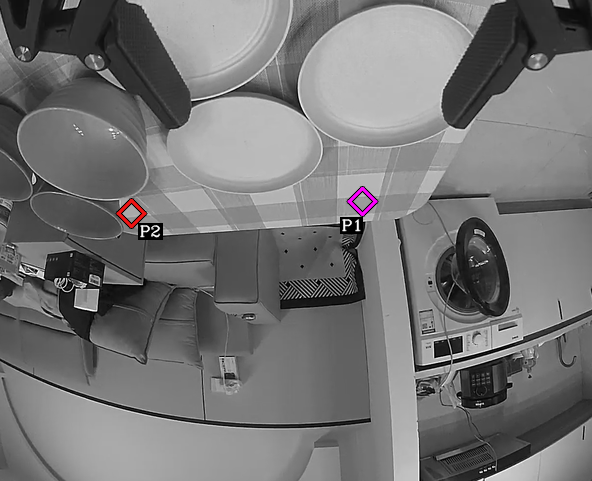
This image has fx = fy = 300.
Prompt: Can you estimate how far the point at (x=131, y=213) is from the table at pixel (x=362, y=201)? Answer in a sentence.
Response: In the real scene, the table at pixel (x=362, y=201) and the point at (x=131, y=213) are separated by 46.6 cm, point to point.

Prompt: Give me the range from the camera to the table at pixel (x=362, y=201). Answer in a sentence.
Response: The camera sees the table at pixel (x=362, y=201) at a depth of 55.0 cm.

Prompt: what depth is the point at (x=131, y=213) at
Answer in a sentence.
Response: The distance between the lens and the point at (x=131, y=213) is 55.3 cm.

